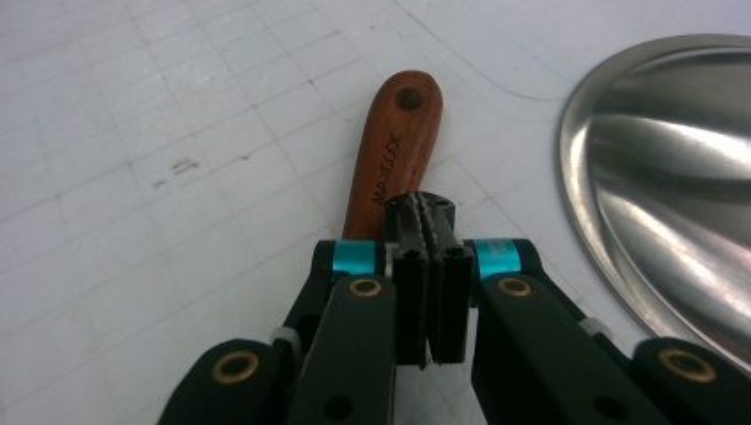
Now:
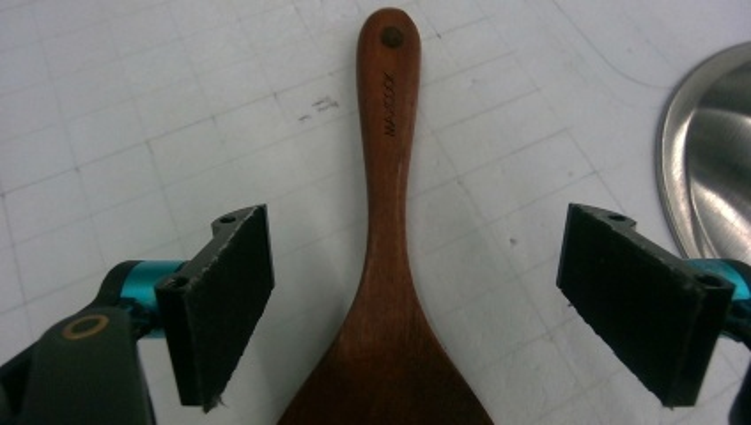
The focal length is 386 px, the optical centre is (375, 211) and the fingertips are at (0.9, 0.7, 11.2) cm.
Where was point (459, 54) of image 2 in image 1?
[332, 96]
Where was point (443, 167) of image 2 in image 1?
[312, 216]
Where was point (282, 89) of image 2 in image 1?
[138, 157]
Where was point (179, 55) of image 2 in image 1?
[31, 137]
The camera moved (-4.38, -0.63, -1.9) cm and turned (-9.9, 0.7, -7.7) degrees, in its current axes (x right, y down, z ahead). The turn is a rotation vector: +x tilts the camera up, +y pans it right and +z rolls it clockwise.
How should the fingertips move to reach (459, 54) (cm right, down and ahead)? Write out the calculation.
Same point in image 1: (332, 96)
Lens distortion: small
Corrected for the turn = (332, 96) rotated by (9.9, -0.7, 7.7) degrees = (346, 13)
Parallax in x = 346 - 459 = -113 px
Pixels from centre = 346 - 375 = -29 px
Depth = (focal length · move right - pixels from centre · move ahead) / parallax = (386 · (-4.38) - (-29) · (-1.9)) / (-113) = (-1690.68 - 55.1) / (-113) = -1745.78 / (-113) = 15.4 cm
Right of the camera = (x - centre x) · depth / focal length = (459 - 375) · 15.4 / 386 = 3.4 cm
Down from the camera = (y - centre y) · depth / focal length = (54 - 211) · 15.4 / 386 = -6.3 cm
Offset = (right, down, depth) - fingertips = (3.4, -6.3, 15.4) - (0.9, 0.7, 11.2) = (2.5, -7.0, 4.2) cm
Between the fingers? no
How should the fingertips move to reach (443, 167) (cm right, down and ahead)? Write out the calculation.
Same point in image 1: (312, 216)
Lens distortion: small
Corrected for the turn = (312, 216) rotated by (9.9, -0.7, 7.7) degrees = (311, 140)
Parallax in x = 311 - 443 = -132 px
Pixels from centre = 311 - 375 = -64 px
Depth = (focal length · move right - pixels from centre · move ahead) / parallax = (386 · (-4.38) - (-64) · (-1.9)) / (-132) = (-1690.68 - 121.6) / (-132) = -1812.28 / (-132) = 13.7 cm
Right of the camera = (x - centre x) · depth / focal length = (443 - 375) · 13.7 / 386 = 2.4 cm
Down from the camera = (y - centre y) · depth / focal length = (167 - 211) · 13.7 / 386 = -1.6 cm
Offset = (right, down, depth) - fingertips = (2.4, -1.6, 13.7) - (0.9, 0.7, 11.2) = (1.5, -2.3, 2.5) cm
Between the fingers? no
